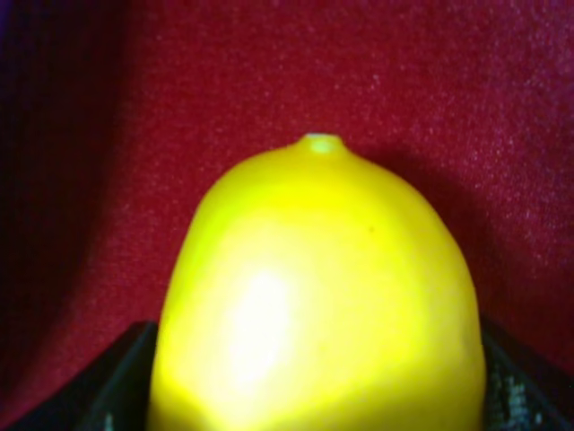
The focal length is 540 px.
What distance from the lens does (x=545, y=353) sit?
144 millimetres

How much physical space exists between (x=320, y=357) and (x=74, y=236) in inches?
3.03

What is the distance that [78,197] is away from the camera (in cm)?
12.8

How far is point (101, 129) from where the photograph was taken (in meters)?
0.125

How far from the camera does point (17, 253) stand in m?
0.130

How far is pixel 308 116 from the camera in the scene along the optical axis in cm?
12.6

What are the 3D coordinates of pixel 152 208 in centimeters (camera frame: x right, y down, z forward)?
(-3.2, -0.2, 13.0)

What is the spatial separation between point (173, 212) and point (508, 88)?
0.084 meters

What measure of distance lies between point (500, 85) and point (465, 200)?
0.091 ft

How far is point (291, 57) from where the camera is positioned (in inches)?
4.84

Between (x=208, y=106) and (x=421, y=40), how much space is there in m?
0.051

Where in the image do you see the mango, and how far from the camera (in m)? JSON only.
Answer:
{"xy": [314, 297], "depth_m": 0.081}

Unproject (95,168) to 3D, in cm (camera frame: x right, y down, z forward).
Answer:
(-4.4, -1.2, 12.7)

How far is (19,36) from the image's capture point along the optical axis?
0.119 meters

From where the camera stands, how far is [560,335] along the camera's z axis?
0.143 m
